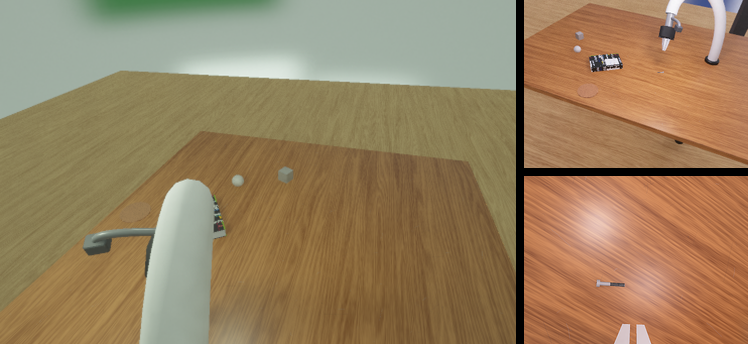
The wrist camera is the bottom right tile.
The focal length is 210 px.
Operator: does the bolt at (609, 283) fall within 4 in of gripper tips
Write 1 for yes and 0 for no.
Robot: 0
